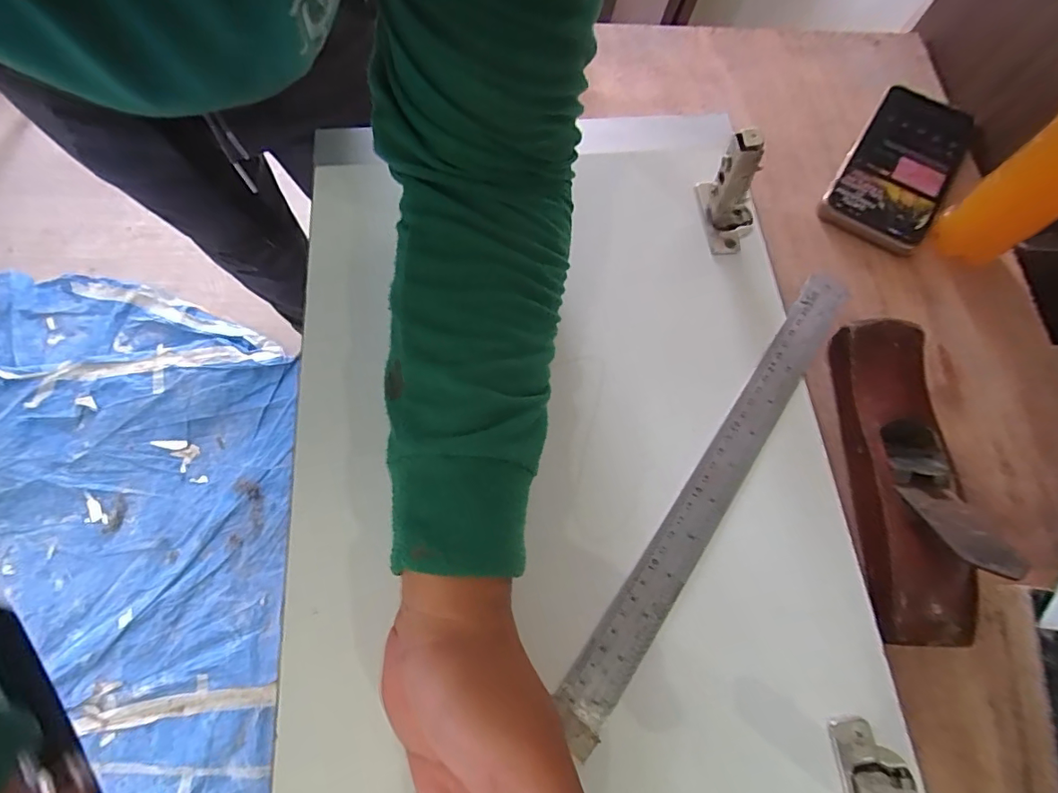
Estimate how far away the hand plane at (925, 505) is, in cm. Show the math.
Edge pixels: (870, 320), (967, 645)
Actual span ≈ 19.8 cm
Span in pixels = sqrt((967 - 870)^2 + (645 - 320)^2) = 339 px
Focal length ≈ 500 px
Distance = focal length * actual span / span in pixels = 500 * 19.8 / 339 = 29.2 cm
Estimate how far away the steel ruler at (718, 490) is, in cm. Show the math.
Edge pixels: (827, 276), (566, 736)
Actual span ≈ 31.6 cm
Span in pixels = sqrt((827 - 566)^2 + (736 - 276)^2) = 529 px
Distance = focal length * actual span / span in pixels = 500 * 31.6 / 529 = 29.9 cm
